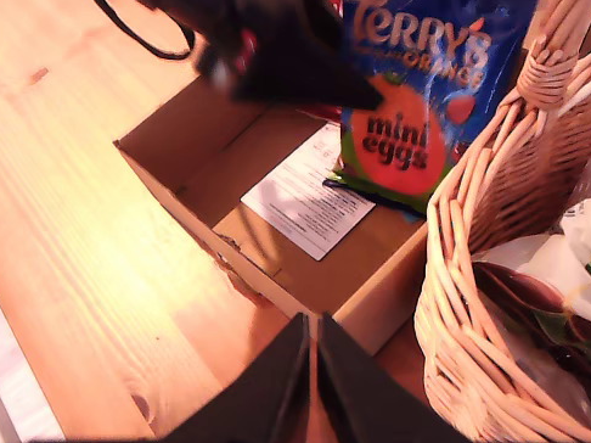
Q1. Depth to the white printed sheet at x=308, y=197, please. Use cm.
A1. ~37.6 cm

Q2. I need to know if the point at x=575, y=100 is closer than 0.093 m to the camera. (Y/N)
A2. N

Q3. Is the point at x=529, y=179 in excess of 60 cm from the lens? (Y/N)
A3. N

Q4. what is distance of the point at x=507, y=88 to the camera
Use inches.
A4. ~9.4 in

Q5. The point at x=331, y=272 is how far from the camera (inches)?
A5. ~13.4 in

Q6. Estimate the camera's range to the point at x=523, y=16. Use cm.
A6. ~21.4 cm

